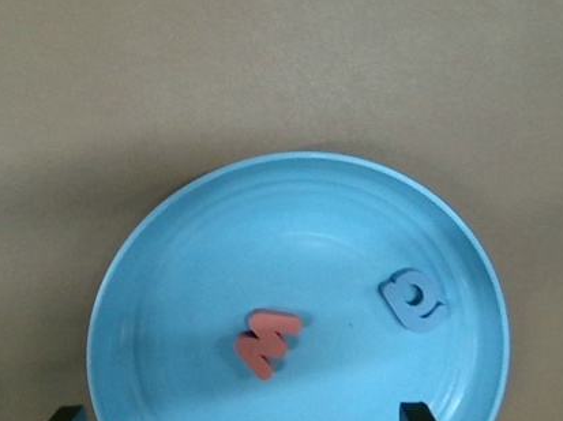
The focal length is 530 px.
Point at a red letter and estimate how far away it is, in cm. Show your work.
Position in the image: (270, 344)
Endpoints: (247, 366), (282, 312)
Size in the image = √((282 − 247)² + (366 − 312)²) = 64 px
True size ≈ 3.2 cm
Depth = focal length × true size / size in the image = 530 × 3.2 / 64 = 26.5 cm
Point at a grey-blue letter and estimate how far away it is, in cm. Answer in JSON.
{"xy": [413, 303], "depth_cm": 25.9}
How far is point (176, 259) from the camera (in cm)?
25.0
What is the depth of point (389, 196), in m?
0.245
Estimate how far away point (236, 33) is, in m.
0.244
